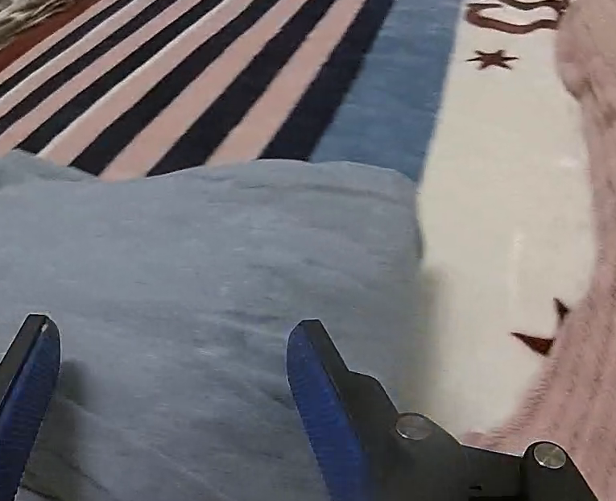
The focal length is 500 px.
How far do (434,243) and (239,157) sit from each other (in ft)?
0.433

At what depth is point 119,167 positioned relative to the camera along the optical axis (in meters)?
0.301

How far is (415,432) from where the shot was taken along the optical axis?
8.4 centimetres

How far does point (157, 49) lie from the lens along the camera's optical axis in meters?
0.432

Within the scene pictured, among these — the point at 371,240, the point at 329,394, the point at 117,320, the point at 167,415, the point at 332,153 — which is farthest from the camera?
the point at 332,153

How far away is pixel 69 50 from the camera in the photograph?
0.470m

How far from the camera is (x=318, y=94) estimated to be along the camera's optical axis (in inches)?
13.33

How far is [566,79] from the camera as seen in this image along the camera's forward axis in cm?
30.2

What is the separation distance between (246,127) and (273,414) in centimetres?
23.2

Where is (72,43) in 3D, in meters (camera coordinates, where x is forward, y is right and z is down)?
(0.481, -0.257, -0.235)

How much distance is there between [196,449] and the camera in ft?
0.379

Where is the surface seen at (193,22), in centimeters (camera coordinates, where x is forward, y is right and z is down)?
(47.3, -11.1, -24.0)

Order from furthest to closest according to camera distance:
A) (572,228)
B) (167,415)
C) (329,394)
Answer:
(572,228) → (167,415) → (329,394)

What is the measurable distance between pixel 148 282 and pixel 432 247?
137 mm

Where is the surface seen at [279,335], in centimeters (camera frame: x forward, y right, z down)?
(13.8, -0.7, 2.4)

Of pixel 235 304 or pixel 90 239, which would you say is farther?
pixel 90 239

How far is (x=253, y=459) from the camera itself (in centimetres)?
11.7

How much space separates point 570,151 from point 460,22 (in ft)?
0.628

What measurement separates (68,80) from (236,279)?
36.7 cm

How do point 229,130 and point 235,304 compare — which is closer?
point 235,304

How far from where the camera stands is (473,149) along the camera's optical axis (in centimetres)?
27.8

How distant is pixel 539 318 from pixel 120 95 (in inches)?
13.58

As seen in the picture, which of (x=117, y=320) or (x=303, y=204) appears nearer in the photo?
(x=117, y=320)
